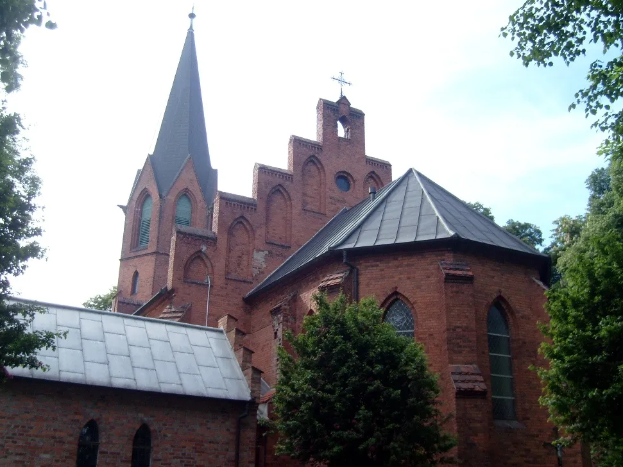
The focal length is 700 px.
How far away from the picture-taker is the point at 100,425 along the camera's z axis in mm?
15744

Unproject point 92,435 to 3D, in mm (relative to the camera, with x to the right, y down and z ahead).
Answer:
(-4904, 4524, 15730)

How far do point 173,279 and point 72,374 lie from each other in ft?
30.2

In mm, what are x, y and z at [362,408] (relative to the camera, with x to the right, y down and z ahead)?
(998, 3397, 13643)

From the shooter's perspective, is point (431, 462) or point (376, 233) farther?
point (376, 233)

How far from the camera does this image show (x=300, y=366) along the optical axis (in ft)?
49.2

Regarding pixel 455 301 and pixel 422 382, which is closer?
pixel 422 382

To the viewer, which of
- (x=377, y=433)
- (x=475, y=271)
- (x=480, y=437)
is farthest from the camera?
(x=475, y=271)

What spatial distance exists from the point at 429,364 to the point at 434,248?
13.3 feet

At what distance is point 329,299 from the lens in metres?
19.1

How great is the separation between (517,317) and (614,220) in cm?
812

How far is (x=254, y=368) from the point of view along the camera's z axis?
59.2ft

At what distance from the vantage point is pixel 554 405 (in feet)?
49.8

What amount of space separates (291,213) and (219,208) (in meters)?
2.82

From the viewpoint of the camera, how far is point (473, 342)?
56.7ft

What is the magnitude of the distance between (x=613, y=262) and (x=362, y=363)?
5.82 metres

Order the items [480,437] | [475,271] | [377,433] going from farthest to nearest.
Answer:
[475,271] > [480,437] > [377,433]

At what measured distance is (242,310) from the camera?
25544 millimetres

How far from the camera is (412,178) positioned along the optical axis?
23.5 meters

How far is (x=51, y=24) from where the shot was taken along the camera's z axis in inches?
402

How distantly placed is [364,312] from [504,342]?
538 cm

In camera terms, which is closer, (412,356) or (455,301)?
(412,356)

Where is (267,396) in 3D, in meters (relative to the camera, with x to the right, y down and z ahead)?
(-1.23, 4.51, 19.48)
